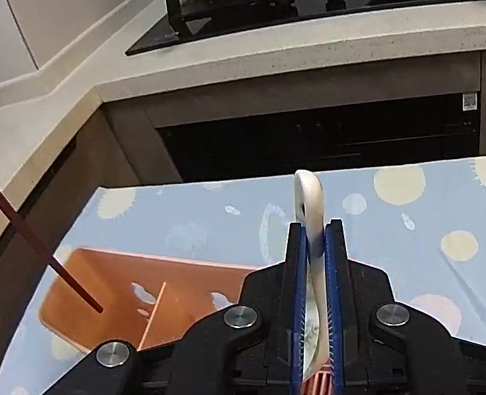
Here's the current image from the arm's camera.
> Find which of the white ceramic spoon seen at (308, 199) and the spot at pixel (1, 171) lies farther from the camera.
(1) the white ceramic spoon seen at (308, 199) (2) the spot at pixel (1, 171)
2
> What's the range from the camera to the holder seen at (102, 285)?
(1) 14.5 centimeters (2) 25.9 centimeters
2
> Distance of the spot at pixel (182, 119) from the lens?
(1) 27.6 centimeters (2) 16.9 centimeters (3) 73.9 centimeters (4) 45.2 centimeters
3
> Which is closer: the spot at pixel (387, 22), the spot at pixel (381, 145)?
(1) the spot at pixel (381, 145) (2) the spot at pixel (387, 22)
2
